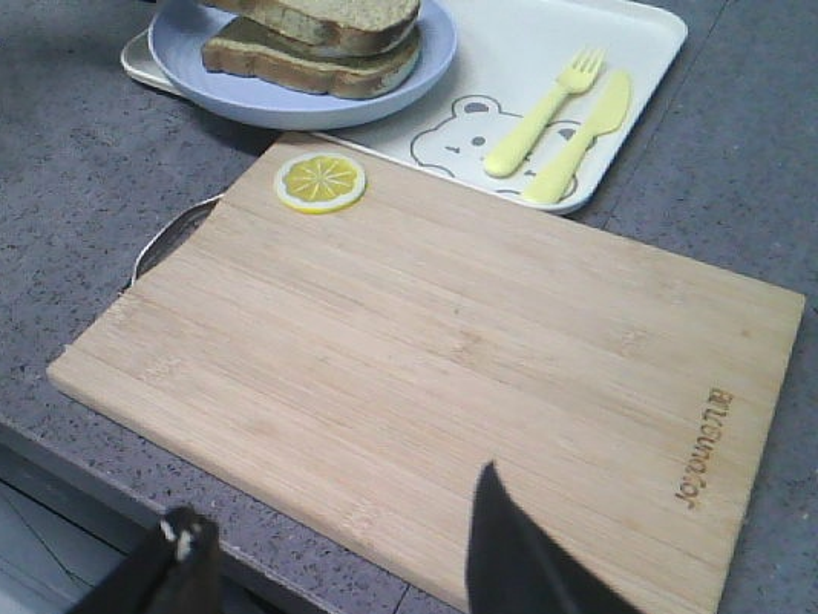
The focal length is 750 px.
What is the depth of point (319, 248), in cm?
44.2
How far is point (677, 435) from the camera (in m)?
0.353
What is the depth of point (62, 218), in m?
0.494
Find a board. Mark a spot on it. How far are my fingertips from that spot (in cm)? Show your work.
Where the fingertips would meet: pixel (342, 556), depth ≈ 11.7 cm
Board: pixel (452, 352), depth ≈ 39.0 cm
Ahead = object depth − fingertip depth = 39.0 − 11.7 = 27.3 cm
Right of the fingertips ≈ 6.4 cm
Down from the fingertips ≈ -3.0 cm
Total distance = √(ahead² + right² + down²) = √(27.3² + 6.4² + (-3.0)²) = 28.2 cm
